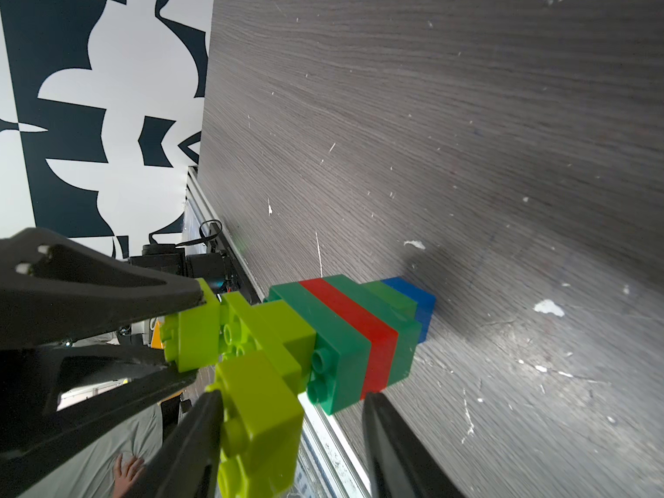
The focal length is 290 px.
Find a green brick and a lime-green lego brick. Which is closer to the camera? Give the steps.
Green brick: at (399, 300), depth ≈ 17.9 cm
Lime-green lego brick: at (263, 409), depth ≈ 8.9 cm
Comparison: 8.9 < 17.9
Answer: lime-green lego brick
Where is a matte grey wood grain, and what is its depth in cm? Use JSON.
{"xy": [521, 119], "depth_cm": 14.5}
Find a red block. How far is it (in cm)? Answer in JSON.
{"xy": [379, 333], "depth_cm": 14.3}
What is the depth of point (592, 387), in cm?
12.9
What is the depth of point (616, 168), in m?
0.118
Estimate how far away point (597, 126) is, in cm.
12.2
